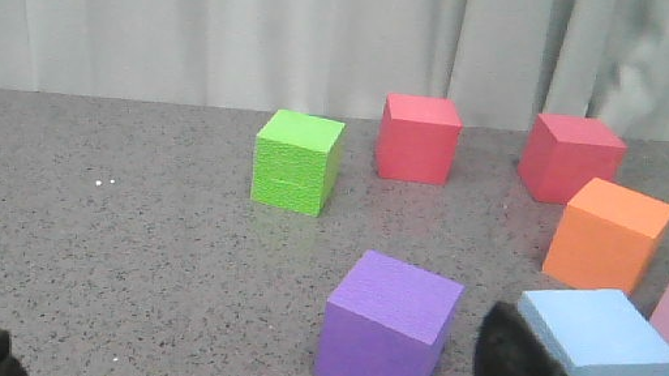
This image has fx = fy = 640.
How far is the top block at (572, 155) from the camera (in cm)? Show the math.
True size ~ 8.1 cm
Edges: (556, 202), (586, 119)
Size in the image = sqrt((586 - 556)**2 + (202 - 119)**2) = 88 px
Distance from the camera = focal length * true size / size in the image = 640 * 8.1 / 88 = 58.9 cm
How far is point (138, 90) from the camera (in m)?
0.70
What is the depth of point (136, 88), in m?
0.69
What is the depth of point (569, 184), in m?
0.57
